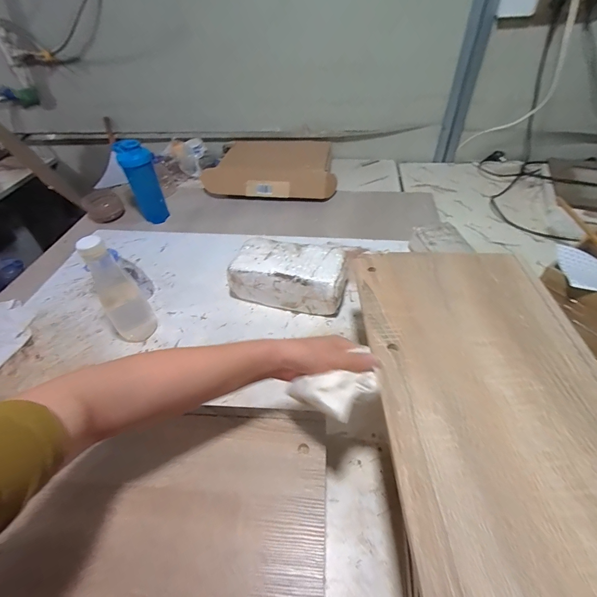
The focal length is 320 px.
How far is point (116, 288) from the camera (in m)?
0.576
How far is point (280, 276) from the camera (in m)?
0.642
